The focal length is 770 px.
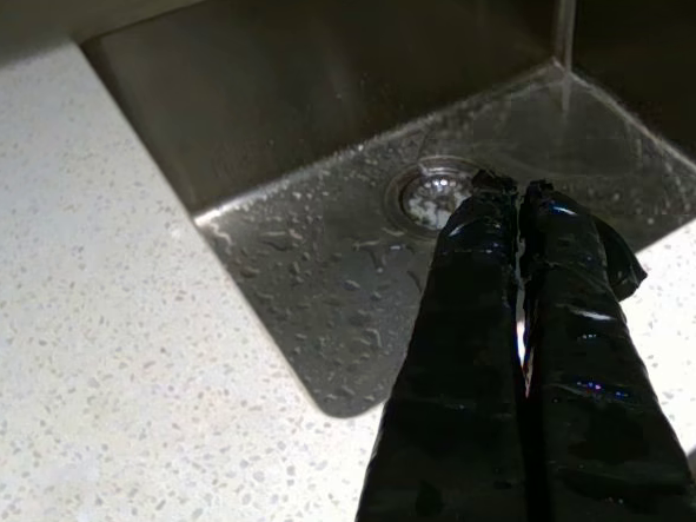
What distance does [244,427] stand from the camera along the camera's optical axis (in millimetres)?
351

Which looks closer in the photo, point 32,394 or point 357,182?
point 32,394

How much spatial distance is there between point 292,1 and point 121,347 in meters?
0.380

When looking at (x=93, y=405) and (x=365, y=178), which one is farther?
(x=365, y=178)

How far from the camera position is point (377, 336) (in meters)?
0.636

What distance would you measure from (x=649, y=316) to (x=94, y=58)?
1.436 feet

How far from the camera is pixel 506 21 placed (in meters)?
0.784

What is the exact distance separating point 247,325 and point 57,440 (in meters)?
0.098

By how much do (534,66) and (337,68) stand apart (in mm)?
248

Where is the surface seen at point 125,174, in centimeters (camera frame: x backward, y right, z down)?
(-47.0, -12.8, -5.0)

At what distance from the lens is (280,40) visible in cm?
67.3

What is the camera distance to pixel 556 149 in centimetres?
77.0

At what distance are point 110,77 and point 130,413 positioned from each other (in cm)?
33.0

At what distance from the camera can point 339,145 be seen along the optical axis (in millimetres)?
775

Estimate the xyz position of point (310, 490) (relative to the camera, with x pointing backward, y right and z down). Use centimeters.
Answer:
(-32.6, -1.5, 9.6)

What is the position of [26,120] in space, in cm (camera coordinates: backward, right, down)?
(-51.1, -19.9, -8.8)

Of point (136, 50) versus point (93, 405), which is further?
point (136, 50)

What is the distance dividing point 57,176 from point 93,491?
0.686 feet

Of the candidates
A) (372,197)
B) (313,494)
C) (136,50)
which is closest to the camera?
(313,494)

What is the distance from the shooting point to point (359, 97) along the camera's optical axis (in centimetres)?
75.2

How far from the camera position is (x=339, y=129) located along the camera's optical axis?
0.764 meters

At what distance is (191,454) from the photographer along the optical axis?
34.5 centimetres

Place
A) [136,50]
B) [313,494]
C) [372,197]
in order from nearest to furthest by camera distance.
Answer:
[313,494] → [136,50] → [372,197]
